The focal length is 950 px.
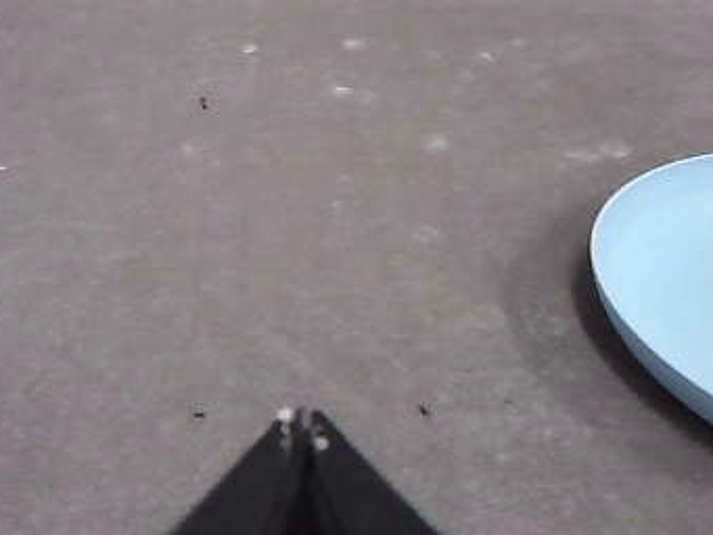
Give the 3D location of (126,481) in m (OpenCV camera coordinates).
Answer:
(-0.069, 0.064, 0.282)

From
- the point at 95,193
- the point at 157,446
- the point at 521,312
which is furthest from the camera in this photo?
the point at 95,193

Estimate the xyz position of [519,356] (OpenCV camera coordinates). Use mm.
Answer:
(57, 31, 339)

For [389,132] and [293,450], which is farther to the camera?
[389,132]

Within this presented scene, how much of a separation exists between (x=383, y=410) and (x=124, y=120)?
0.255 meters

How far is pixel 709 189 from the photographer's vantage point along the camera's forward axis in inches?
16.10

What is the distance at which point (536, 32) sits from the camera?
614 millimetres

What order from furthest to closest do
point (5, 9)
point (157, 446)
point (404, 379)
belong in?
point (5, 9) → point (404, 379) → point (157, 446)

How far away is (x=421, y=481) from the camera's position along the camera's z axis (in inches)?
11.31

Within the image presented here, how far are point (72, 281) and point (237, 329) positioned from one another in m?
0.074

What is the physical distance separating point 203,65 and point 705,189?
292mm

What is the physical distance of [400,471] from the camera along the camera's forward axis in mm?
290

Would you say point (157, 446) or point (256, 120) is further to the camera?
point (256, 120)

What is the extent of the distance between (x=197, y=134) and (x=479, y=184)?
0.146 metres

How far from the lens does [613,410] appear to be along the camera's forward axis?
317 mm

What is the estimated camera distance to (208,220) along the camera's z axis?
41.0 cm

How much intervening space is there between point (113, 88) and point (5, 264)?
0.590 feet

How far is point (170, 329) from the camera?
34.4 cm

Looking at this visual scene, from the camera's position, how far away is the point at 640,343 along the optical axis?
31.1 cm

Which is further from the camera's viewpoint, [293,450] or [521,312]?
[521,312]

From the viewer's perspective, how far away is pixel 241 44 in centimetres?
58.7

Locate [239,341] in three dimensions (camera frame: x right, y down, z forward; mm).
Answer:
(-42, 27, 340)

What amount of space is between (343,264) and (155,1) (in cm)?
35.2
